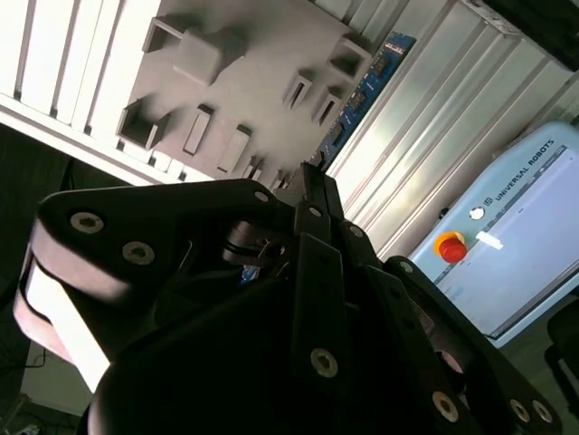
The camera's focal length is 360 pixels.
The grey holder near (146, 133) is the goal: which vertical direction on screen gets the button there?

up

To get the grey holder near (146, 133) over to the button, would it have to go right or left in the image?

right

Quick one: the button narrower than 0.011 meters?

nope

